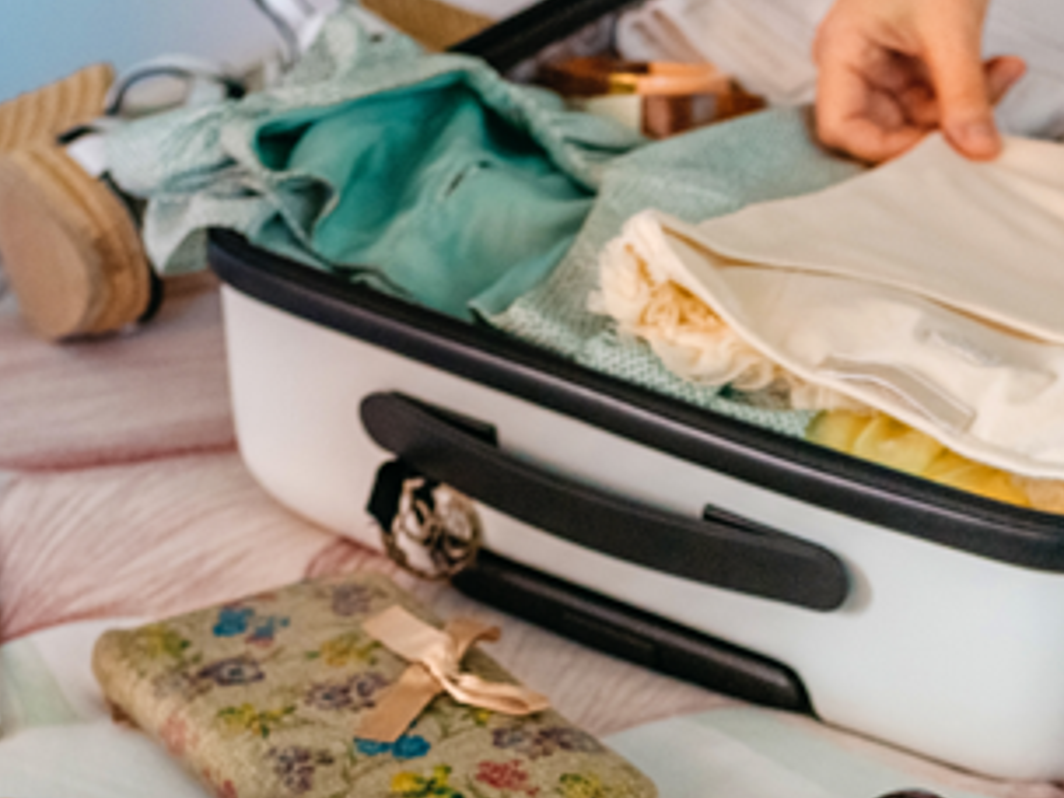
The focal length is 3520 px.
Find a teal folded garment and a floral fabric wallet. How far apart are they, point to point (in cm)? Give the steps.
Teal folded garment: pixel (376, 173), depth ≈ 128.9 cm
Floral fabric wallet: pixel (379, 750), depth ≈ 110.9 cm
Difference in the image plane ≈ 20.9 cm
Depth difference = 128.9 - 110.9 = 18.0 cm
Straight-line distance = sqrt(difference in the image plane^2 + depth difference^2) = sqrt(20.9^2 + 18.0^2) = 27.6 cm
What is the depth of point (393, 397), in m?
1.221
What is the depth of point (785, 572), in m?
1.134
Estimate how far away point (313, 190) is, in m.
1.276
